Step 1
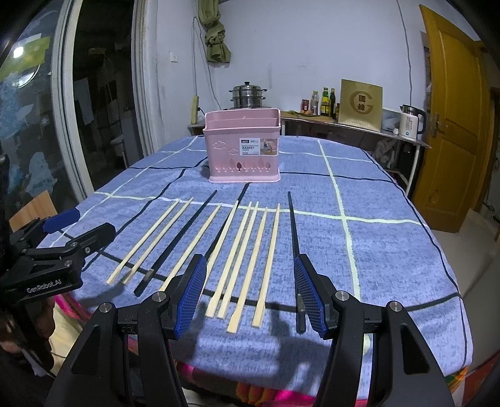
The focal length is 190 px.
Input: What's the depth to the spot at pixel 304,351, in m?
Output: 0.111
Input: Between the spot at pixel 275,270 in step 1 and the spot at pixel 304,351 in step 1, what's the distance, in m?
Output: 0.097
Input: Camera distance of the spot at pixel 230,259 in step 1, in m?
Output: 0.213
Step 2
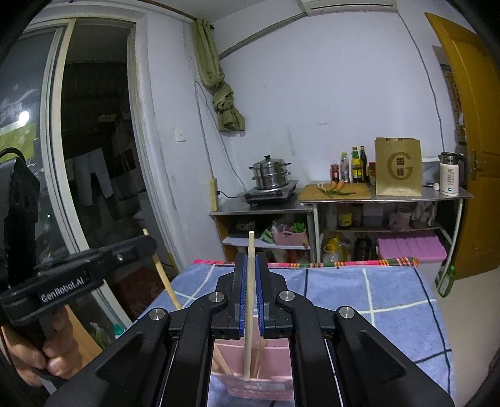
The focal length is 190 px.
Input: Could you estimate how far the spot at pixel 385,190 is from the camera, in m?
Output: 0.863
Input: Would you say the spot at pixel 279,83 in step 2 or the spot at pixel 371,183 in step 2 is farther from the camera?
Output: spot at pixel 279,83 in step 2
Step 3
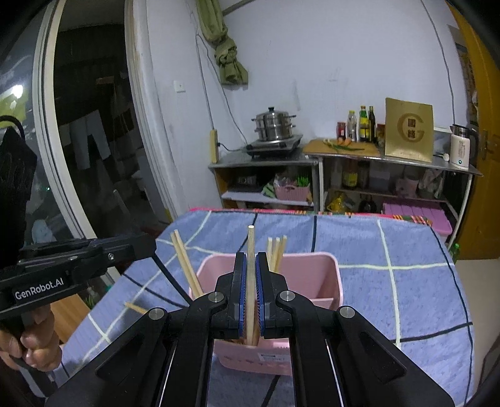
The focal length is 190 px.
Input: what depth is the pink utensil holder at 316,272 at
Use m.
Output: 0.202
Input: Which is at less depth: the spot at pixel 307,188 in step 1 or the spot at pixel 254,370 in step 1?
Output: spot at pixel 254,370 in step 1
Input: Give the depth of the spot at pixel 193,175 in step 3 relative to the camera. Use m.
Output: 1.205
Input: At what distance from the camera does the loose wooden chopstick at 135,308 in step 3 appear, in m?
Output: 0.310
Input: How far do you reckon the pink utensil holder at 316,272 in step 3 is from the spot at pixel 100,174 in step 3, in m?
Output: 3.276
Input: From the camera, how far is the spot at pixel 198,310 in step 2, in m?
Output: 0.068
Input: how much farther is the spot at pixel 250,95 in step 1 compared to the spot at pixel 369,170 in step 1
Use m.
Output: 0.864
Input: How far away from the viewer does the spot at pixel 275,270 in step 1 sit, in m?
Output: 0.197
